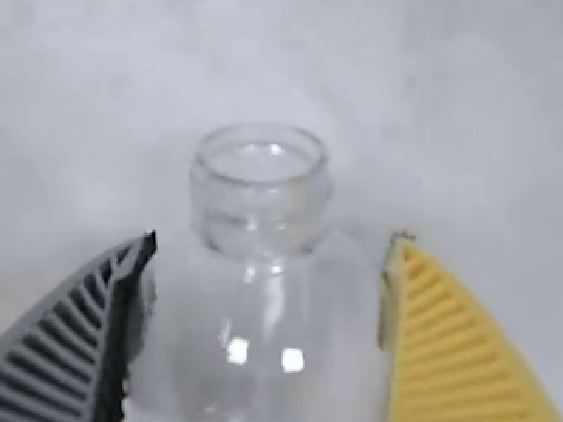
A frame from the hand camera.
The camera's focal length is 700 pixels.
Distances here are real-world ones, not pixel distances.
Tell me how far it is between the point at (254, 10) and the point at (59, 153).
The distance is about 4.5 cm.

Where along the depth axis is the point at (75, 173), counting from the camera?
It's 13.0 cm away.

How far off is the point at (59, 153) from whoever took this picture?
Approximately 12.8 cm.

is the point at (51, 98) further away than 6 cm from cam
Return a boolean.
True

